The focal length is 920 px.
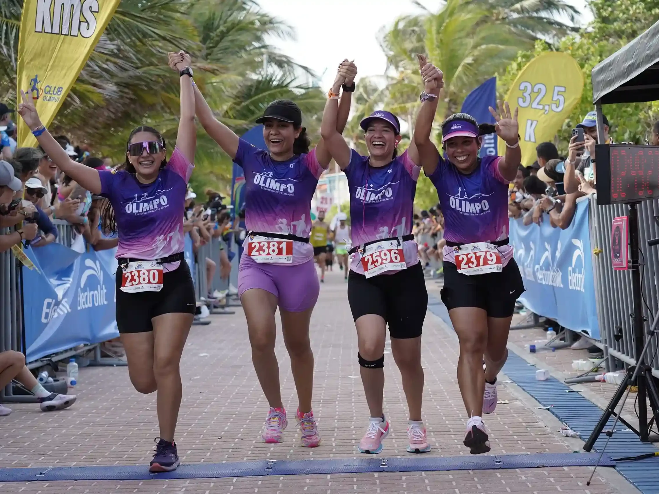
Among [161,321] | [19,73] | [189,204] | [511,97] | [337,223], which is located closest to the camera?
[161,321]

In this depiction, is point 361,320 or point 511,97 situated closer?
point 361,320

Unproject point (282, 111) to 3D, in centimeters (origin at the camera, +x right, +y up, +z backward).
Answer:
(-32, 92, -630)

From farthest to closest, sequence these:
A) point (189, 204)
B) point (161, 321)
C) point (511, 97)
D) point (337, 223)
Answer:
point (337, 223) > point (189, 204) > point (511, 97) > point (161, 321)

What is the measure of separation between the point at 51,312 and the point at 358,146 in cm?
6644

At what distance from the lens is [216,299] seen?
64.5ft

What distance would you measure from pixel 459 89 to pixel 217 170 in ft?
39.6

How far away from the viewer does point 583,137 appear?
7676 mm

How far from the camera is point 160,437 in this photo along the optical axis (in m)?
5.78

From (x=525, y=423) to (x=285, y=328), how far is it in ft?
6.60

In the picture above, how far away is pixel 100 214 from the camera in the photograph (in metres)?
10.3

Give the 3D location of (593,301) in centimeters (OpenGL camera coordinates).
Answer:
(271, -56, -945)

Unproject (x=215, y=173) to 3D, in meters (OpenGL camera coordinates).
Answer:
(-4.40, 2.82, -35.59)

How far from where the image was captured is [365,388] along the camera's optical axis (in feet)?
20.1

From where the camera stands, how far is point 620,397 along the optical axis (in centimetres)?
563

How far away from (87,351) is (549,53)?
26.1 feet

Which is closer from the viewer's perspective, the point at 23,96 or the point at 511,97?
the point at 23,96

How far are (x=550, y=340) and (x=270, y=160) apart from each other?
20.9 feet

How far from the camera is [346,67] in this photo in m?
6.00

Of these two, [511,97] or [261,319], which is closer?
[261,319]

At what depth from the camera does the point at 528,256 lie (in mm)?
13188

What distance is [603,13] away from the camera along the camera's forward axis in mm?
28611

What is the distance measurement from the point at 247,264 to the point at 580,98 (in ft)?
28.7
